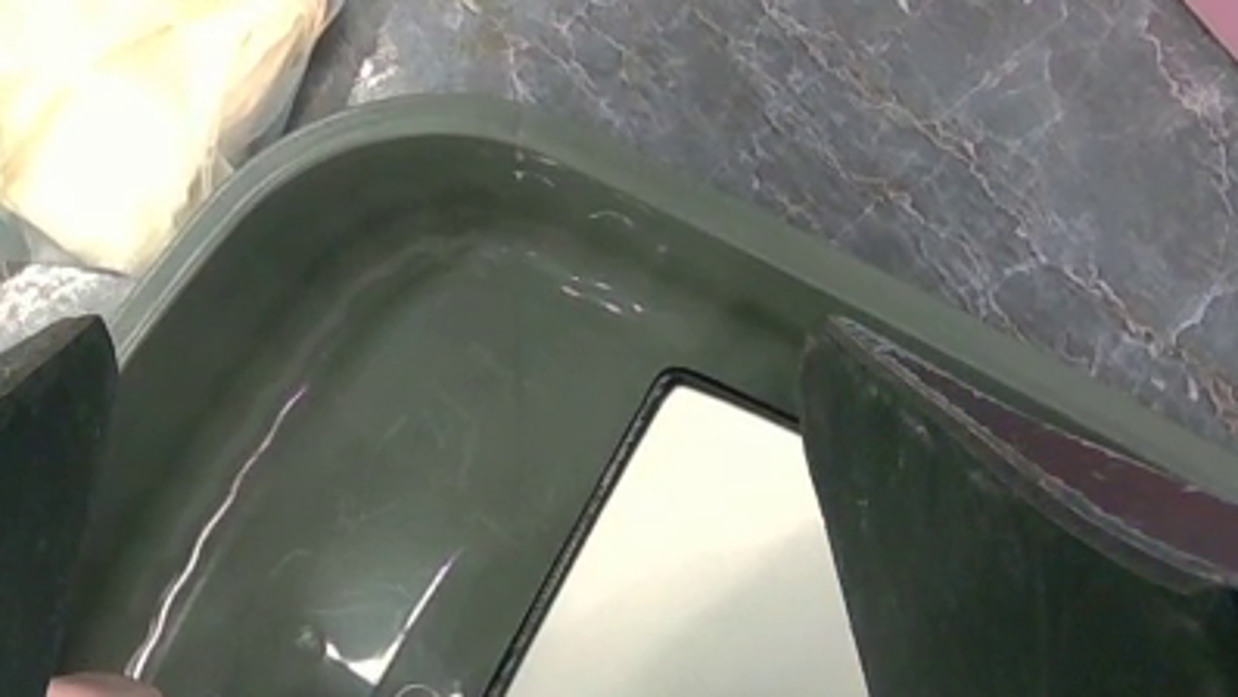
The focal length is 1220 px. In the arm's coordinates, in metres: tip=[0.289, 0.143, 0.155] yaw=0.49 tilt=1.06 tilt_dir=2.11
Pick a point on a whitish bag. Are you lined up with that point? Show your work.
Whitish bag: at (101, 94)
Where the gripper would land if lowered straight down: (512, 393)
Error right in the picture ≈ -0.095 m
Error up in the picture ≈ 0.070 m
Picture right, in the arm's axes = (cos(yaw), sin(yaw)) = (cos(0.49), sin(0.49)) = (0.882, 0.471)
Picture up, in the arm's axes = (-sin(yaw), cos(yaw)) = (-0.471, 0.882)
Move = error right × picture right + error up × picture up = -0.095 × (0.882, 0.471) + 0.070 × (-0.471, 0.882) = (-0.117, 0.017) m
Target = tip + move = (0.289, 0.143) + (-0.117, 0.017) = (0.172, 0.160) m
Distance to move = √((-0.117)² + 0.017²) = 0.118 m
Lined up (within 0.02 m)? 0.118 ≥ 0.02, so no
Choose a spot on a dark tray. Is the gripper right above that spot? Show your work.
Dark tray: at (412, 172)
Where the gripper would land if lowered straight down: (512, 393)
Error right in the picture ≈ -0.018 m
Error up in the picture ≈ 0.045 m
Picture right, in the arm's axes = (cos(yaw), sin(yaw)) = (cos(0.49), sin(0.49)) = (0.882, 0.471)
Picture up, in the arm's axes = (-sin(yaw), cos(yaw)) = (-0.471, 0.882)
Move = error right × picture right + error up × picture up = -0.018 × (0.882, 0.471) + 0.045 × (-0.471, 0.882) = (-0.037, 0.031) m
Target = tip + move = (0.289, 0.143) + (-0.037, 0.031) = (0.252, 0.174) m
Distance to move = √((-0.037)² + 0.031²) = 0.048 m
Lined up (within 0.02 m)? 0.048 ≥ 0.02, so no
